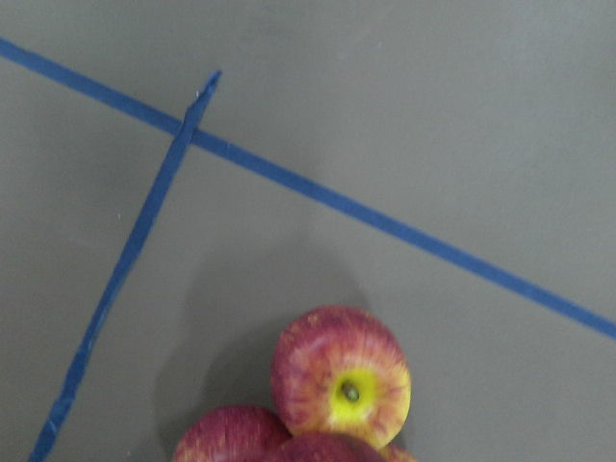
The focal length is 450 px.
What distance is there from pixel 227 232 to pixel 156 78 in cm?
10.0

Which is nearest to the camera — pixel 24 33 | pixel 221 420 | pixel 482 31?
pixel 221 420

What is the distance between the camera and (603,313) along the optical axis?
0.29 meters

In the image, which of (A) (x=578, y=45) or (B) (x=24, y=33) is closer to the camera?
(B) (x=24, y=33)

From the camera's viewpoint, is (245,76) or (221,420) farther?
(245,76)

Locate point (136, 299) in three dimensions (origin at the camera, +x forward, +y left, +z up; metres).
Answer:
(0.260, 0.100, -0.039)

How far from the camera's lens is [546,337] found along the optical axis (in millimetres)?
286

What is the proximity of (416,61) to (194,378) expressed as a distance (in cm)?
23.6

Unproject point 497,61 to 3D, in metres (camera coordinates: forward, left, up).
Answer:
(0.286, -0.121, 0.110)

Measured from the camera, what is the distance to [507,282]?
28.4 centimetres

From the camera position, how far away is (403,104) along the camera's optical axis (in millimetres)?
279

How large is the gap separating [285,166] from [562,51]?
19.7 cm

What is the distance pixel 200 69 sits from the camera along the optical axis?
10.51 inches

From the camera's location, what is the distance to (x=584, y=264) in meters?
0.29

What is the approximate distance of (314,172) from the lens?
0.27m

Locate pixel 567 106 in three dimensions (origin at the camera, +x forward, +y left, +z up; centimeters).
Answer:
(29.0, -16.9, 8.3)

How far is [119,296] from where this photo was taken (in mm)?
259

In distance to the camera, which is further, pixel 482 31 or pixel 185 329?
pixel 482 31

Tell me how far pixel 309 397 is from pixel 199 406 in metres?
0.09

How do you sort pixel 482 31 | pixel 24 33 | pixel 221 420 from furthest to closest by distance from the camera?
pixel 482 31, pixel 24 33, pixel 221 420

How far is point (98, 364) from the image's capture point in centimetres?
25.7

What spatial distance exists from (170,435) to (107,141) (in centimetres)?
17.6

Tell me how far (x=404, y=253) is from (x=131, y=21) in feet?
0.70
